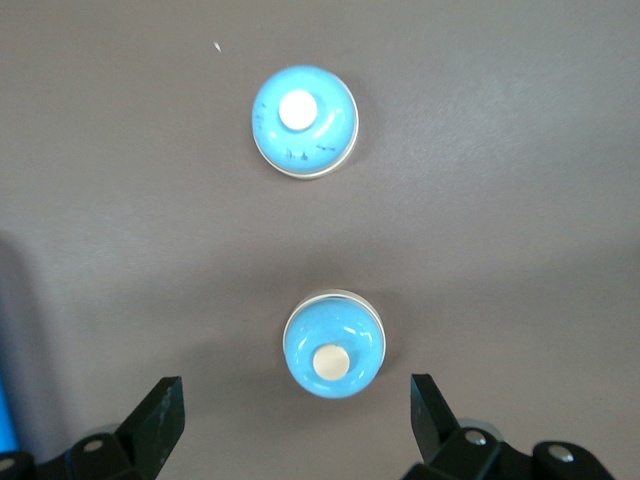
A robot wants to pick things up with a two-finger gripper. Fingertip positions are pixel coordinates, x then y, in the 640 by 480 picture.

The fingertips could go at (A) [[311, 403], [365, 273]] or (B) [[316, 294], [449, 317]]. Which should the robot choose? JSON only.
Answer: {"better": "A", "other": "finger_hits_object"}

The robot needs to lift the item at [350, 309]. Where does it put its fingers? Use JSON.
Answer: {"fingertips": [[271, 329], [402, 347]]}

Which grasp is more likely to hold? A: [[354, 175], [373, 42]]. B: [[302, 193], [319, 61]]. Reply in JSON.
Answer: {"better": "B", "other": "slips"}

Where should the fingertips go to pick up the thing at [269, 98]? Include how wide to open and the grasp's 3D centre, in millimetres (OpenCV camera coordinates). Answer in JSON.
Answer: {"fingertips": [[248, 161], [368, 92]], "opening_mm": 82, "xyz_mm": [-9, -68, 230]}

